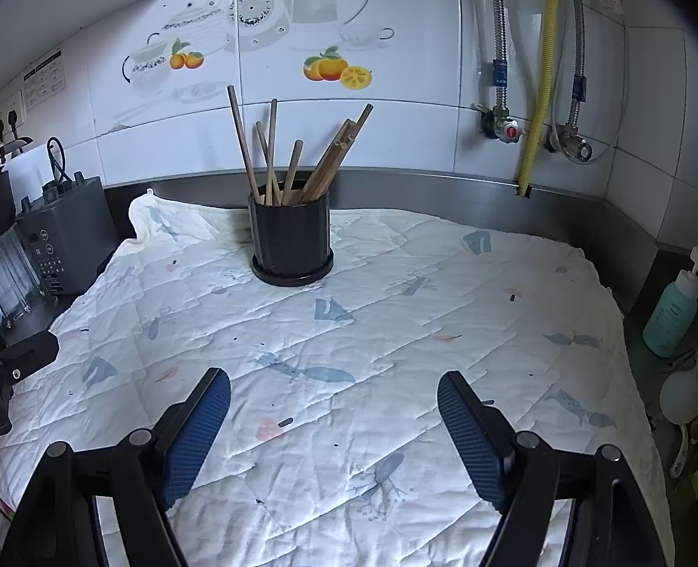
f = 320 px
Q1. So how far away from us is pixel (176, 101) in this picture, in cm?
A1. 41.4 cm

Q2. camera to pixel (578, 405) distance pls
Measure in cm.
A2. 24.7 cm

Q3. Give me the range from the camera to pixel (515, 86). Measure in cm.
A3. 37.9 cm

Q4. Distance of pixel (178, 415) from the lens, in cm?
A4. 7.7 cm

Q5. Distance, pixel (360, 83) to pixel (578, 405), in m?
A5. 0.495 m

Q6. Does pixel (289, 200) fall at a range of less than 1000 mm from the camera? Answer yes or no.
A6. yes

